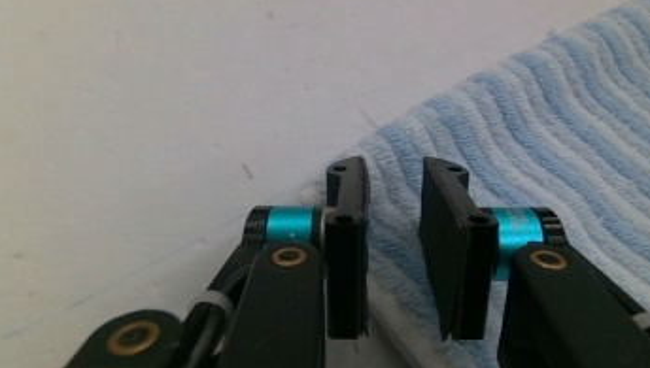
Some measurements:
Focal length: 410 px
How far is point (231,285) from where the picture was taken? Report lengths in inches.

Roughly 2.8 inches.

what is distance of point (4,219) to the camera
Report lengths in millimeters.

Roughly 113 millimeters.

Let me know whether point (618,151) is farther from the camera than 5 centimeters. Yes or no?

Yes.

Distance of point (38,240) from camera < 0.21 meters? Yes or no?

Yes.

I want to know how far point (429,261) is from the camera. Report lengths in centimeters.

Roughly 9.0 centimeters.

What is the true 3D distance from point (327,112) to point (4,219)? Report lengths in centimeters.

Roughly 9.4 centimeters.

